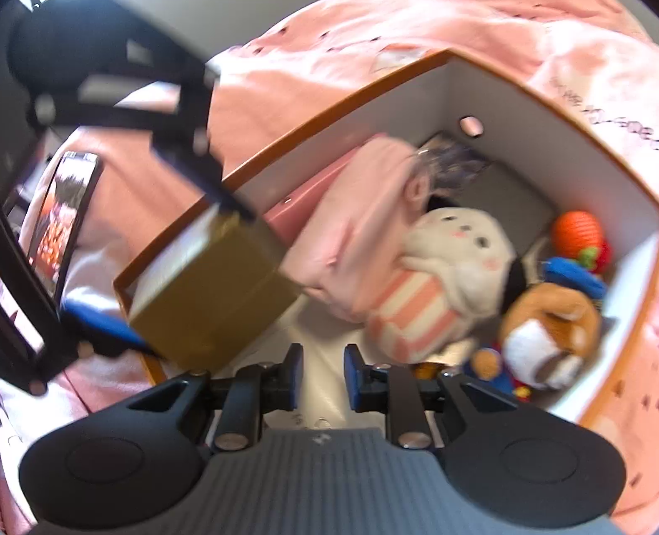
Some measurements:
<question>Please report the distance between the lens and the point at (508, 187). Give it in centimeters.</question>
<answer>The camera is 22.1 cm from the point at (508, 187).</answer>
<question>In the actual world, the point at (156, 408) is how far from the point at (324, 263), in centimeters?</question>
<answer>It comes to 10.7 cm.</answer>
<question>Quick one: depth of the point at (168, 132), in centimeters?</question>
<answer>Close to 9.1 cm.</answer>
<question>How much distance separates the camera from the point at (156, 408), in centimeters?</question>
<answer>The point at (156, 408) sits about 7.0 cm away.</answer>
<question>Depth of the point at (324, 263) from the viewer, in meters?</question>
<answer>Approximately 0.158 m.</answer>
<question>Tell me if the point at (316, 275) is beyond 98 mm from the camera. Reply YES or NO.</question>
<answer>YES</answer>
